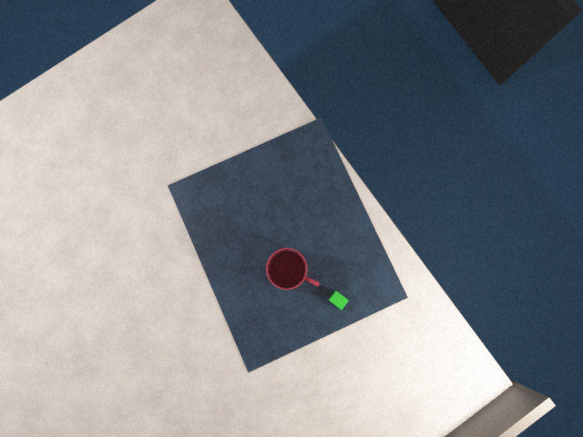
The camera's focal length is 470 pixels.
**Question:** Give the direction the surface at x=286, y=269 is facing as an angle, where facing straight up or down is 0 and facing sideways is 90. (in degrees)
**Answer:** 0 deg

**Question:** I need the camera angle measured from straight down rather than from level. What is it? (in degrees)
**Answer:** 7 deg

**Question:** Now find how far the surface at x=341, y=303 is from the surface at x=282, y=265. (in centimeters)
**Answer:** 16.4 centimeters

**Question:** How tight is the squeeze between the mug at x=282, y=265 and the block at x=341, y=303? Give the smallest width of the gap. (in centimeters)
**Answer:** 4.4 centimeters

